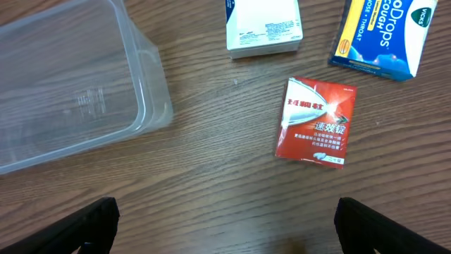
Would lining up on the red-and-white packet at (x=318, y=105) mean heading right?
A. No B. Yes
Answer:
B
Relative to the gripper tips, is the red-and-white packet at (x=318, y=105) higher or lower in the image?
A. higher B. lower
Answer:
A
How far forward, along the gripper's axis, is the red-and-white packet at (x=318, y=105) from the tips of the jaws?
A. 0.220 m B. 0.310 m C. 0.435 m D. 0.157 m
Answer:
D
